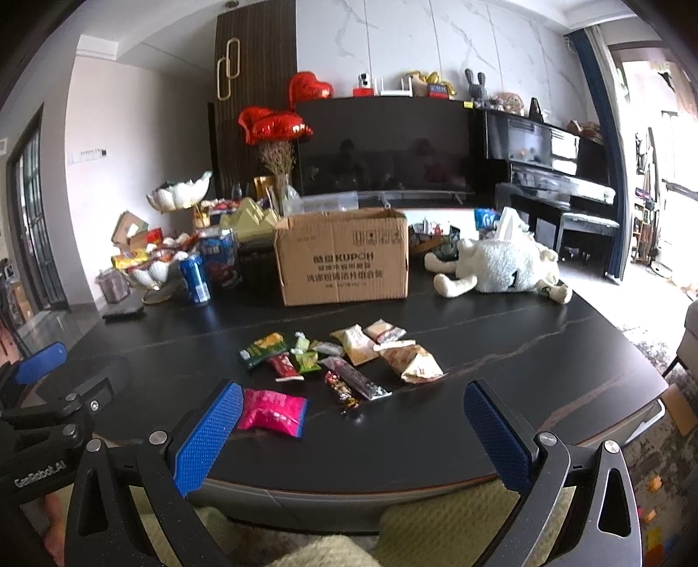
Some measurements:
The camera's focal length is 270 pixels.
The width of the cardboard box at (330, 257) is 23 cm.
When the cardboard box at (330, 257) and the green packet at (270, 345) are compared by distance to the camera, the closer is the green packet.
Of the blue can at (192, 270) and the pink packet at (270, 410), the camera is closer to the pink packet.
